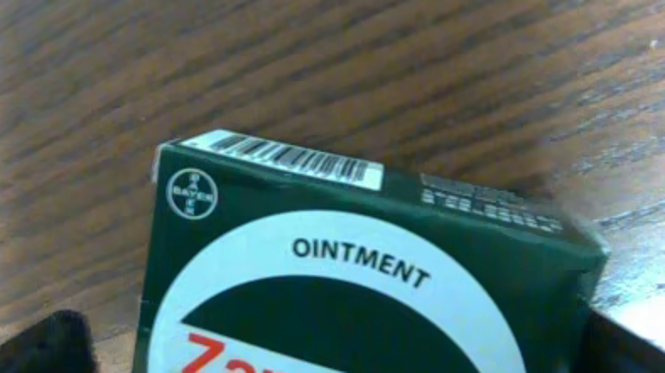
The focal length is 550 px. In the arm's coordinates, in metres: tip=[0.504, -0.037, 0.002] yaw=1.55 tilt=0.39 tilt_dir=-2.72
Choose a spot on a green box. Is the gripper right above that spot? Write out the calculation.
Green box: pixel (368, 291)
Going straight down, the gripper lands at: (306, 336)
Error right in the image ~ 0.013 m
Error up in the image ~ 0.017 m
Image right, in the arm's axes = (cos(yaw), sin(yaw)) = (cos(1.55), sin(1.55)) = (0.021, 1.000)
Image up, in the arm's axes = (-sin(yaw), cos(yaw)) = (-1.000, 0.021)
Move = error right * image right + error up * image up = 0.013 * (0.021, 1.000) + 0.017 * (-1.000, 0.021) = (-0.017, 0.013) m
Goal = tip + move = (0.504, -0.037) + (-0.017, 0.013) = (0.487, -0.024) m
Length of the move = sqrt((-0.017)**2 + 0.013**2) = 0.021 m
Lined up (within 0.02 m)? 0.021 >= 0.02, so no
